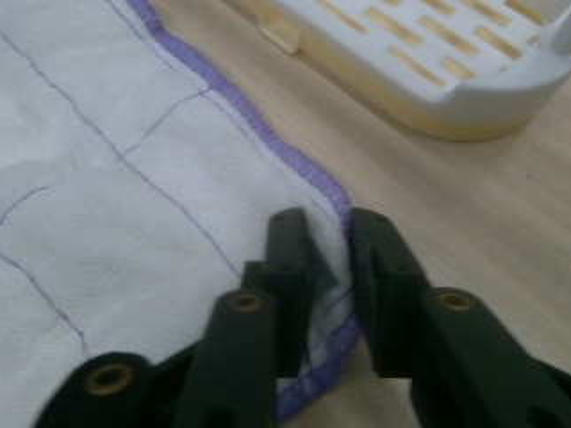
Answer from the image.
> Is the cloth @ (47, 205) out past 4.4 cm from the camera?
Yep
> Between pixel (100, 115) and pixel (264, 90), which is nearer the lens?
Closer: pixel (100, 115)
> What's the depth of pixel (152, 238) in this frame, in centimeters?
Approximately 9.6 cm.
